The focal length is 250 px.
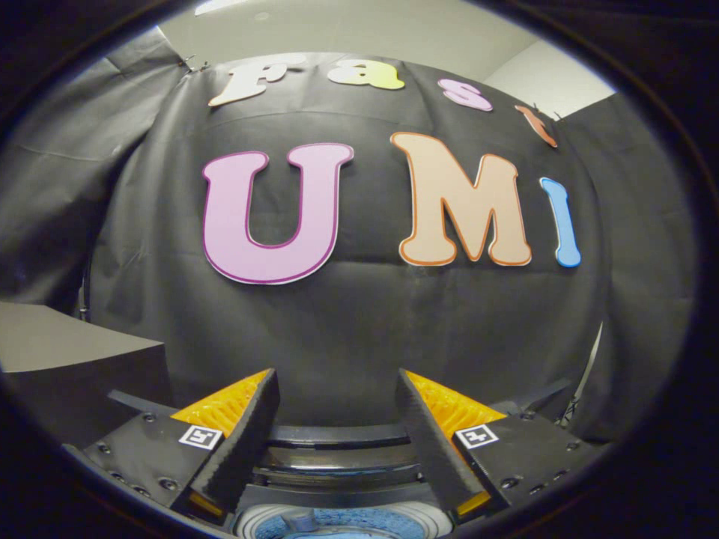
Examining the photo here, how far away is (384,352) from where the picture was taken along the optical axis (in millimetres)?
348

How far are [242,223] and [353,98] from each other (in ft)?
1.283

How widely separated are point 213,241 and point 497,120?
0.749m

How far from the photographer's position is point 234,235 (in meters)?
0.339

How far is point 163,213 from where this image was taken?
0.332 meters

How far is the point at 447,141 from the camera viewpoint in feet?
1.355

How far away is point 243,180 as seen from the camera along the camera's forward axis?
0.352 m

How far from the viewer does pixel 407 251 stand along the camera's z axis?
1.198 ft

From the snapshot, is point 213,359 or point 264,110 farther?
point 264,110

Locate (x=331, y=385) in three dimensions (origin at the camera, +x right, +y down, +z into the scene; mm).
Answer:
(-41, 202, 334)

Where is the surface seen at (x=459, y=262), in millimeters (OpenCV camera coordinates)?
(163, -14, 377)

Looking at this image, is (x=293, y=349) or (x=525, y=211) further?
(x=525, y=211)

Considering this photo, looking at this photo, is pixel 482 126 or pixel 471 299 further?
pixel 482 126

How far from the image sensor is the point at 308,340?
0.338 meters

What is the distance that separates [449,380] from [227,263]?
421 mm

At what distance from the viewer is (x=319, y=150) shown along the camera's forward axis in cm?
36.8

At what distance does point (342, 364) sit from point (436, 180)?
1.223 feet

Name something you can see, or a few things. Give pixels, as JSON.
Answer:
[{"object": "grey box", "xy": [61, 351]}, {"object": "washer", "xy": [338, 516]}, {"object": "dark lid", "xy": [338, 436]}]
